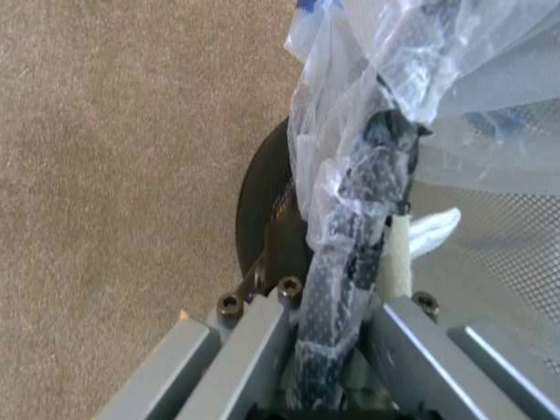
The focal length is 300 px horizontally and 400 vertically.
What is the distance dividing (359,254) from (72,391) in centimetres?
39.2

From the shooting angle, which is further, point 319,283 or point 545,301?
point 545,301

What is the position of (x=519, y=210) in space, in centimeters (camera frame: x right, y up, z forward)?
(17.7, 0.0, 22.0)

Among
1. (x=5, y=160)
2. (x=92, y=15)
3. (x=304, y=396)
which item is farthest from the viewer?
(x=92, y=15)

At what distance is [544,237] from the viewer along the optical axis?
0.21 meters

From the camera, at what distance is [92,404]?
13.56 inches

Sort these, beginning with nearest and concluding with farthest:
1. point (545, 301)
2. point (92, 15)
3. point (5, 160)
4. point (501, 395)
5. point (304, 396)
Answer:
point (501, 395) → point (304, 396) → point (545, 301) → point (5, 160) → point (92, 15)

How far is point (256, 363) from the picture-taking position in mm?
74

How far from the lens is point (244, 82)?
42.7cm

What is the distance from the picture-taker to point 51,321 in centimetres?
33.6

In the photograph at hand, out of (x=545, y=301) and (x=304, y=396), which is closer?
(x=304, y=396)

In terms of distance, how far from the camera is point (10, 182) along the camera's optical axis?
1.084ft

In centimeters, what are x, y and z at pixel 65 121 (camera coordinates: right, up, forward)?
(-25.6, 7.9, 35.2)

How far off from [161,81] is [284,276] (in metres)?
0.35

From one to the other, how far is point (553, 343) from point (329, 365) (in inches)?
8.14

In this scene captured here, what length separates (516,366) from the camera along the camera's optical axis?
7.0 cm

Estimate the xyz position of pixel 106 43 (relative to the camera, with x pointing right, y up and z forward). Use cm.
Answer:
(-21.7, 15.6, 37.1)

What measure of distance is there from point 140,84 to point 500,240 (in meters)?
0.41

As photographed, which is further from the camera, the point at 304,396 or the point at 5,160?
the point at 5,160

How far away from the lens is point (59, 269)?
13.44 inches

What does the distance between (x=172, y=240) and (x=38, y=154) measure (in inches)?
6.58

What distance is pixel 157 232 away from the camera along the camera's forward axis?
1.243 ft

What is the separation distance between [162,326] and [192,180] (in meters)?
0.15
